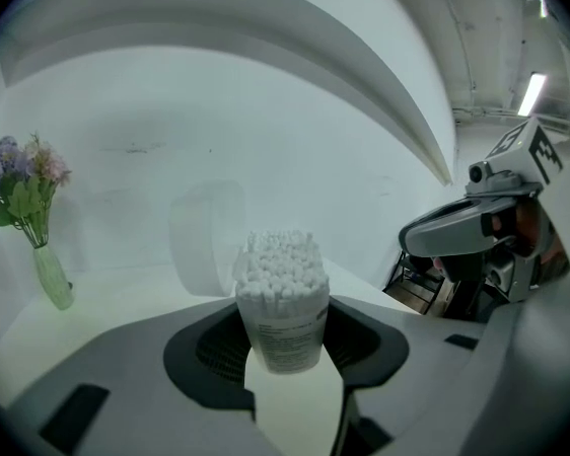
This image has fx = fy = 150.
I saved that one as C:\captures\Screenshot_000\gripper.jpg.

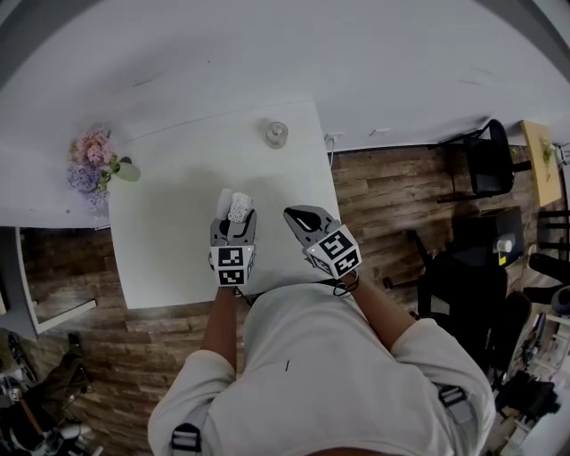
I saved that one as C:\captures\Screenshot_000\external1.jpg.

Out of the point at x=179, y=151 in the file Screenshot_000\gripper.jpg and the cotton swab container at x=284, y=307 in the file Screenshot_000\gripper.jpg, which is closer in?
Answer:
cotton swab container at x=284, y=307 in the file Screenshot_000\gripper.jpg
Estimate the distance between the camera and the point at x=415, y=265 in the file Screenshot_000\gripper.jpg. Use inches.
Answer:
43.7
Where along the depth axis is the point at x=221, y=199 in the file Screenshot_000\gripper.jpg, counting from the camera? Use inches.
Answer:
14.9
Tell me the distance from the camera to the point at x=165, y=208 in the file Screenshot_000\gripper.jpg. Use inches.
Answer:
12.3
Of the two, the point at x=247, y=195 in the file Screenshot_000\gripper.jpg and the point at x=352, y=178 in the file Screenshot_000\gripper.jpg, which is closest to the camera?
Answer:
point at x=247, y=195 in the file Screenshot_000\gripper.jpg
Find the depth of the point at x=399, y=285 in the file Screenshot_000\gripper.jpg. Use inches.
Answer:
58.2
